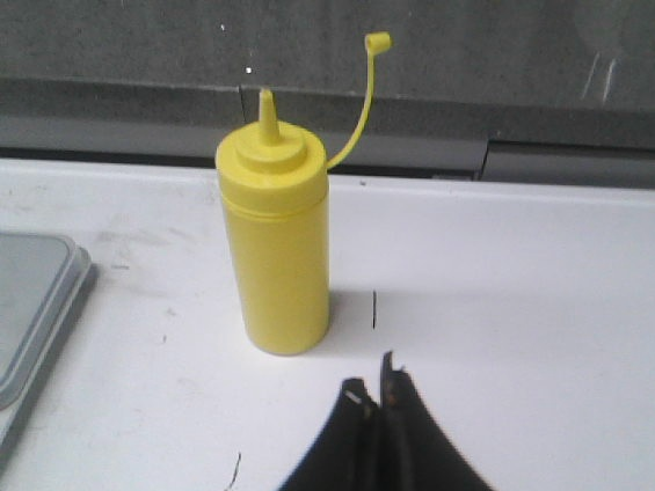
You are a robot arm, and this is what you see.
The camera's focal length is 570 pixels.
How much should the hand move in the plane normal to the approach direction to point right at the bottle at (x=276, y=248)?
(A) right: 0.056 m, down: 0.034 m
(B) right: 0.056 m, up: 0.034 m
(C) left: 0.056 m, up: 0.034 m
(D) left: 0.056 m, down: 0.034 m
D
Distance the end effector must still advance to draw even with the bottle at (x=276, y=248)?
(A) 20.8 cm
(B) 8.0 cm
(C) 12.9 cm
A
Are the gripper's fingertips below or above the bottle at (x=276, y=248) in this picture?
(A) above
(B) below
B
